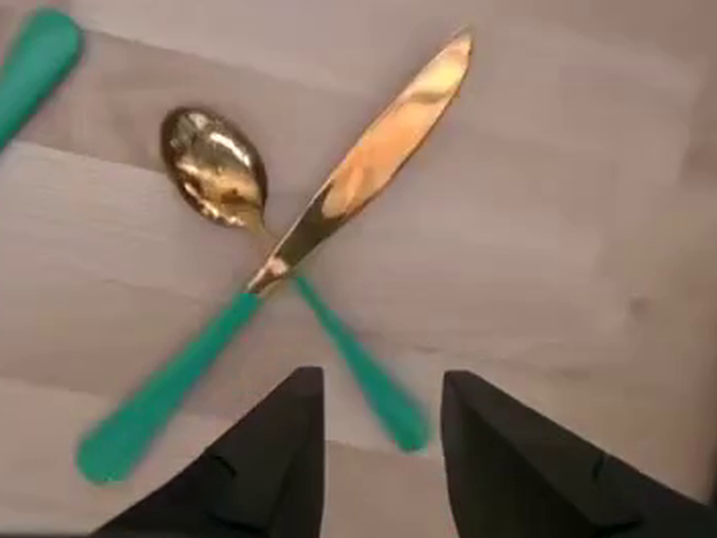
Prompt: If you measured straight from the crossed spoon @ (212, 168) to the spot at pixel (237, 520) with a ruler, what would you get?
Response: Close to 224 mm.

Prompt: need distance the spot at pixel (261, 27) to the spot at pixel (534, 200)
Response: 135 mm or so.

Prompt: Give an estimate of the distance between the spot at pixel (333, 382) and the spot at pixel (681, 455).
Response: roughly 162 mm

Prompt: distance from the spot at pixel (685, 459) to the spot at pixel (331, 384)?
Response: Estimated: 166 mm.

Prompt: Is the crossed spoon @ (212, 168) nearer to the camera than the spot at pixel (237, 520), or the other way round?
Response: It's the spot at pixel (237, 520).

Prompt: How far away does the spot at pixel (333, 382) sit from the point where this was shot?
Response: Roughly 283 mm.

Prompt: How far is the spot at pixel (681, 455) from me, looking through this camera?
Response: Roughly 305 mm from the viewpoint.

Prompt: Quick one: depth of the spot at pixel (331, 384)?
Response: It's roughly 283 mm from the lens.

